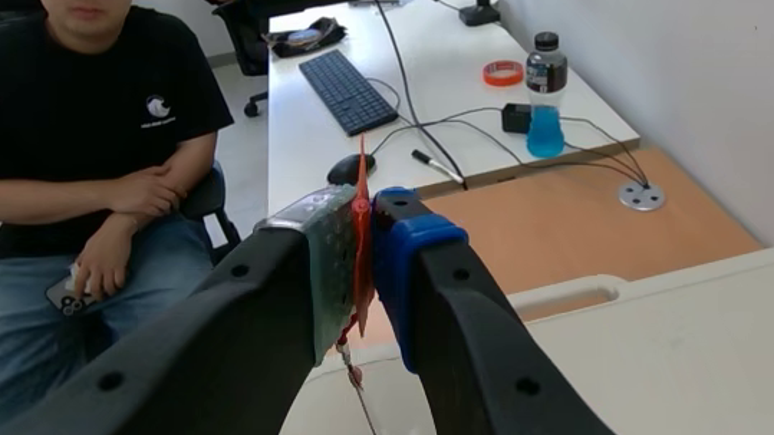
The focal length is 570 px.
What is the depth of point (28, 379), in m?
1.047
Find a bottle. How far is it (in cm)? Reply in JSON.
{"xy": [546, 73], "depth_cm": 92.6}
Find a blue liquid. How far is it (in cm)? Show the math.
Position in the image: (546, 134)
Opposite edges: (546, 106), (546, 157)
Size in pixels = 157 - 106 = 51 px
Real size: about 9.3 cm
Depth = focal length * real size / size in pixels = 570 * 9.3 / 51 = 103.9 cm
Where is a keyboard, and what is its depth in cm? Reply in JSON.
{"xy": [348, 95], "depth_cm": 128.2}
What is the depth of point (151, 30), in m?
1.117
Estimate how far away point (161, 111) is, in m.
1.134
